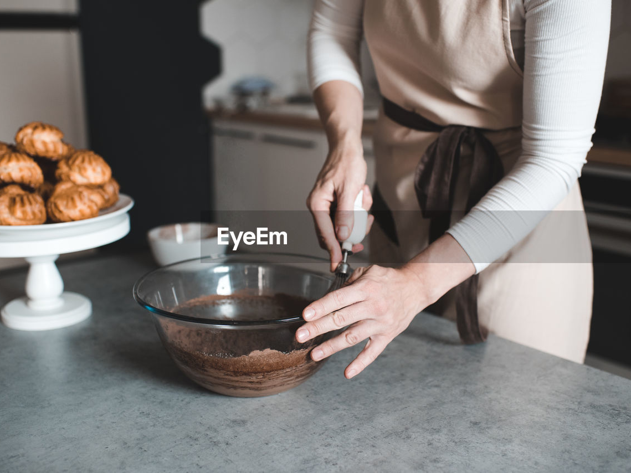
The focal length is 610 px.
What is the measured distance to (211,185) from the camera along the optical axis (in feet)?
9.81

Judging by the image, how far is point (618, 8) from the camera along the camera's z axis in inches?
86.5

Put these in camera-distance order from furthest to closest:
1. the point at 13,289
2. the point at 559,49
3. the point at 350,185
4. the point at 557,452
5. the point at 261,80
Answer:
1. the point at 261,80
2. the point at 13,289
3. the point at 350,185
4. the point at 559,49
5. the point at 557,452

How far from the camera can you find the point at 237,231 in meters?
1.37

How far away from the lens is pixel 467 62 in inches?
34.7

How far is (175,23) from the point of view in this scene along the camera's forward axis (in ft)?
8.73

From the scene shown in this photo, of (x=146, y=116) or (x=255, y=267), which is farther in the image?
(x=146, y=116)

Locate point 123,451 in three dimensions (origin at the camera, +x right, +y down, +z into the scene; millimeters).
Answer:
(-182, 205, 575)

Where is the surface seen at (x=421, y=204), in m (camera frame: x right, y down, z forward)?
(0.18, -0.05, 1.01)

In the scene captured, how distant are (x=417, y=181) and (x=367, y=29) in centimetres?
28

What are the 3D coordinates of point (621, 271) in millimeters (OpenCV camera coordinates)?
(914, 103, 1825)

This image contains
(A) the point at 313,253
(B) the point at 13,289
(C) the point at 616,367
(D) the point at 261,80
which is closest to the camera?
(B) the point at 13,289

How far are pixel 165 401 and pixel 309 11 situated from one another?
3.09m

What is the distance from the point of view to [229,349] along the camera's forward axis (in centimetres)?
62

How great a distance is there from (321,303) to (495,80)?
0.47 meters

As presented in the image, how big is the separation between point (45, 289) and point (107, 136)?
71.7 inches

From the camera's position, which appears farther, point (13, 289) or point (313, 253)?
point (313, 253)

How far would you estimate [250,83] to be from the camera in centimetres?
311

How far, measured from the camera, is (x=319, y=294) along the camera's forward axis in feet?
2.50

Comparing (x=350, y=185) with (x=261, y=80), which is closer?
(x=350, y=185)

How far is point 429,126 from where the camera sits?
3.30 feet

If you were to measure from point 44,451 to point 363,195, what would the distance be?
0.51 m

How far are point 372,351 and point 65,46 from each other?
7.60 ft
